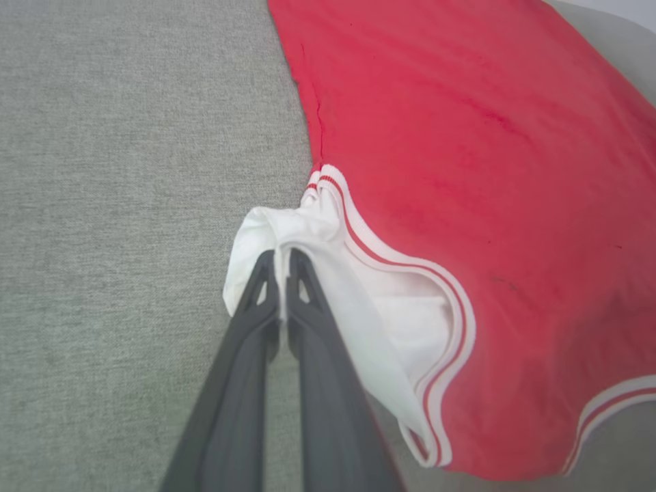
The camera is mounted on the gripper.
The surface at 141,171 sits 0.16 m from the camera.
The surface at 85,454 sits 0.12 m from the camera.
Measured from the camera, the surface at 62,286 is 0.13 m away.
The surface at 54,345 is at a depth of 0.12 m.
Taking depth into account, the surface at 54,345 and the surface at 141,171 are 0.09 m apart.
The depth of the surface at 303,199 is 0.17 m.
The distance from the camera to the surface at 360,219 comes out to 0.18 m.
